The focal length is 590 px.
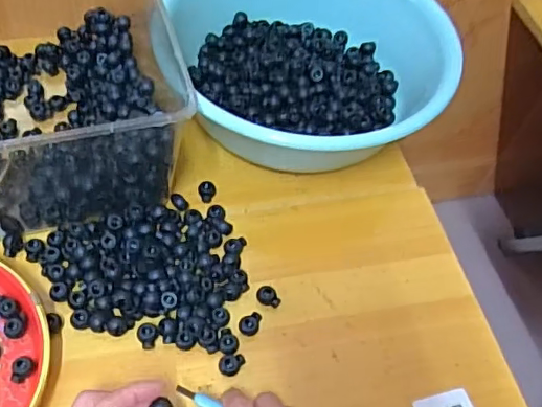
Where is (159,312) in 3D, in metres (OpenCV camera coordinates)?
(-0.096, 0.094, 0.491)

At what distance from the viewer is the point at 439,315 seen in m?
0.52

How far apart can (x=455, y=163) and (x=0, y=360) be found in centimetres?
81.6

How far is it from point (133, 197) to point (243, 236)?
4.30 inches

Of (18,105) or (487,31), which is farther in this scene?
(487,31)

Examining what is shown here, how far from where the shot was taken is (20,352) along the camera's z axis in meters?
0.46

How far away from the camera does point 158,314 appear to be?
19.40 inches

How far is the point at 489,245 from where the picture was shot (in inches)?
45.92

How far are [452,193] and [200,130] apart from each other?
0.64m

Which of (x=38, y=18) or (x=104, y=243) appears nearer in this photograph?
(x=104, y=243)

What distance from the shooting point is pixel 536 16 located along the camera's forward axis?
76.0 cm

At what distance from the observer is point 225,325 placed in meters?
0.50

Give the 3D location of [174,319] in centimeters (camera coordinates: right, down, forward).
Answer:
(-8.3, 9.9, 48.9)

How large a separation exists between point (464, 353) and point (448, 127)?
53.3 cm

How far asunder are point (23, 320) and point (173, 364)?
13.2 centimetres

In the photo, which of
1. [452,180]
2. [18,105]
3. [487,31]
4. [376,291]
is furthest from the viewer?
[452,180]

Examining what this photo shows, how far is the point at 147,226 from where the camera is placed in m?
0.53

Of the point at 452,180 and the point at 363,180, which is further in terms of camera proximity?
the point at 452,180

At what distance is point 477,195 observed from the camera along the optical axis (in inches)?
46.13

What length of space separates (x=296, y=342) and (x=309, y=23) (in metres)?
0.37

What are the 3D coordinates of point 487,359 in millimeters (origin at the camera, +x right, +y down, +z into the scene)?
(182, 133, 508)

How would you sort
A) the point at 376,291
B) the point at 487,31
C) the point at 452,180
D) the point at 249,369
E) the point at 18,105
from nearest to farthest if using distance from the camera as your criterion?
the point at 249,369, the point at 376,291, the point at 18,105, the point at 487,31, the point at 452,180

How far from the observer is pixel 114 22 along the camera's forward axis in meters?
0.62
